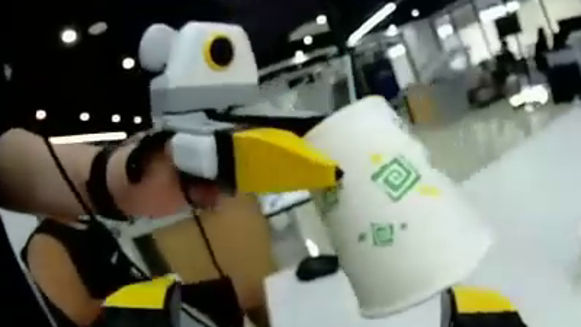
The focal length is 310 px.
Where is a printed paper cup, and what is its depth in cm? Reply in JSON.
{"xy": [394, 210], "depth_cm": 11.3}
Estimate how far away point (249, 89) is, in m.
0.231
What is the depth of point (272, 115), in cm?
22.5
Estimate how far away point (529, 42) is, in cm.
402.2
